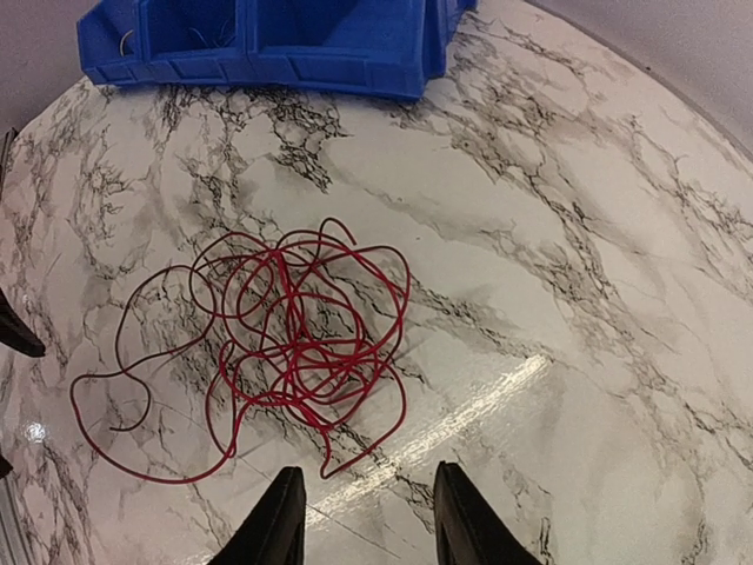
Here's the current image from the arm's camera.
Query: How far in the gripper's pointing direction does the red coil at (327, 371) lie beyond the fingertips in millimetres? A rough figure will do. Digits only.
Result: 125
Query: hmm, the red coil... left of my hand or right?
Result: left
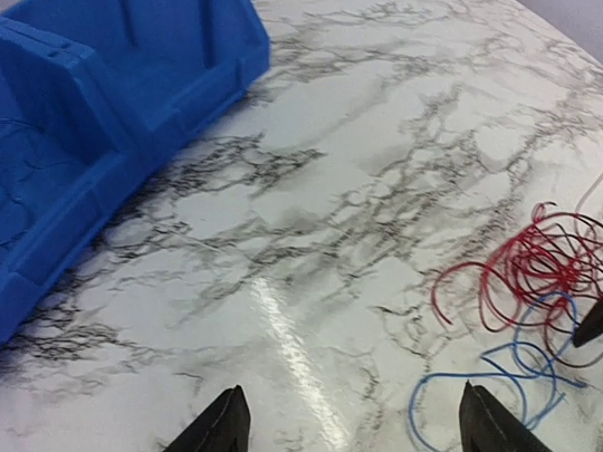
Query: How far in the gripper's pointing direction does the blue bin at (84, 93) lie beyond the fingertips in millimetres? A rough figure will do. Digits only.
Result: 129
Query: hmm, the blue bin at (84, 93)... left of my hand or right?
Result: left
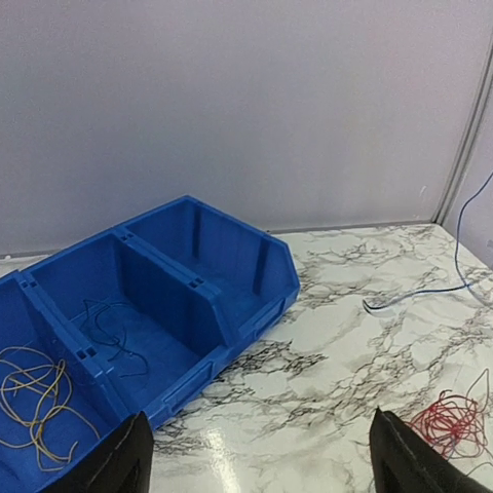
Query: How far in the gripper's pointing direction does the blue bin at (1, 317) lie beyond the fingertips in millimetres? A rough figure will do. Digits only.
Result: 218
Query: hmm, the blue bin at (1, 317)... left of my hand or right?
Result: left
